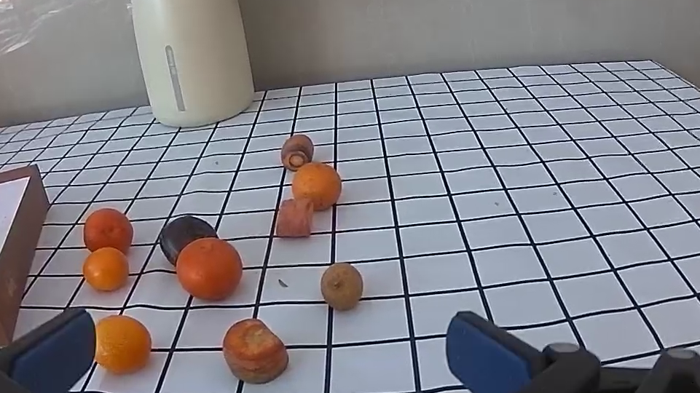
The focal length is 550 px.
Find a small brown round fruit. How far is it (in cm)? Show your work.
Pixel: (341, 287)
Endpoints: (341, 262), (341, 311)
Span in pixels = 311 - 262 = 49 px
Actual span ~ 3.0 cm
Depth = focal length * actual span / span in pixels = 550 * 3.0 / 49 = 33.7 cm
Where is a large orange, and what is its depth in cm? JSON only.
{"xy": [208, 268], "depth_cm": 33.9}
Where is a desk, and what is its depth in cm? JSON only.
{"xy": [540, 187], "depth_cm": 41.0}
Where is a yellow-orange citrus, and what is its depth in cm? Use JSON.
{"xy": [122, 342], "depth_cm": 29.2}
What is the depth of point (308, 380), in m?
0.28
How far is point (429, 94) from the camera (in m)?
0.63
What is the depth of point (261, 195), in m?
0.48
